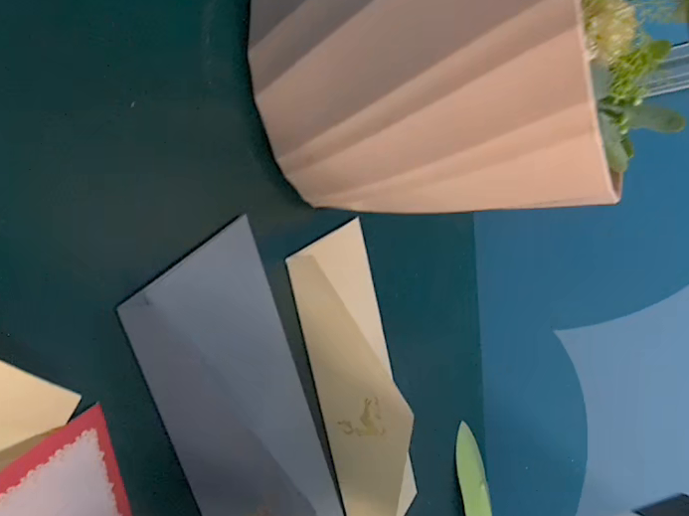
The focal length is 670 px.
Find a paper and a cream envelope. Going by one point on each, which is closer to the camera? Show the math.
Paper: at (198, 322), depth: about 32.7 cm
Cream envelope: at (363, 410), depth: about 42.3 cm
Compare the depths: 32.7 < 42.3
Answer: paper
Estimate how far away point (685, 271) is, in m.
0.688
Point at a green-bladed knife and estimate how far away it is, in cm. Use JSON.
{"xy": [469, 467], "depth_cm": 65.1}
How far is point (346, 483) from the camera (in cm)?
44.0
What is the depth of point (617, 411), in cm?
70.1
